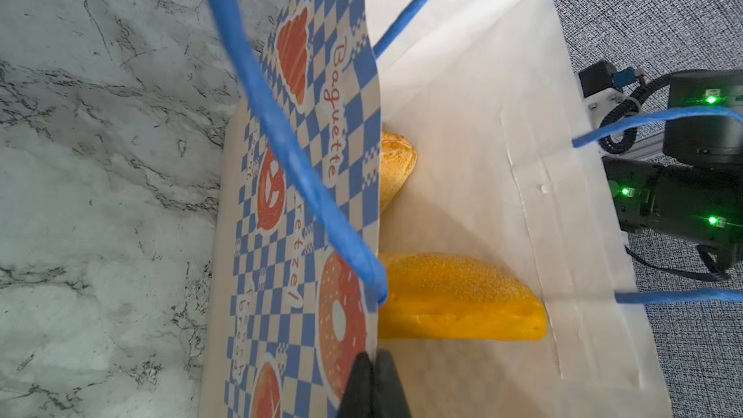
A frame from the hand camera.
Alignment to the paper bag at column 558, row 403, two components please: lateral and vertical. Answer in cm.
9.2 centimetres right, 7.6 centimetres down.
